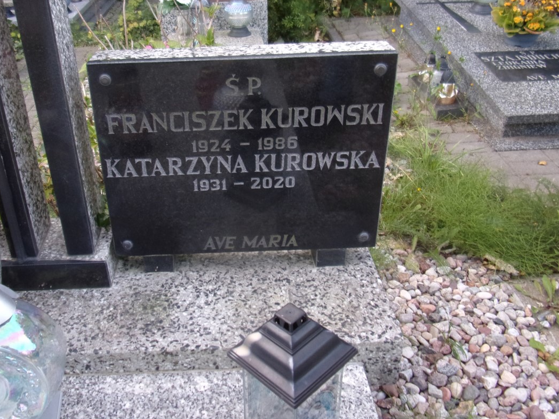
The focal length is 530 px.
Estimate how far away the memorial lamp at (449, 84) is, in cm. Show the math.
Edge pixels: (444, 58), (440, 104)
Real size ≈ 22.7 cm
Apparent size = sqrt((444 - 440)^2 + (104 - 58)^2) = 46 px
Distance from the camera = focal length * real size / apparent size = 530 * 22.7 / 46 = 261.5 cm
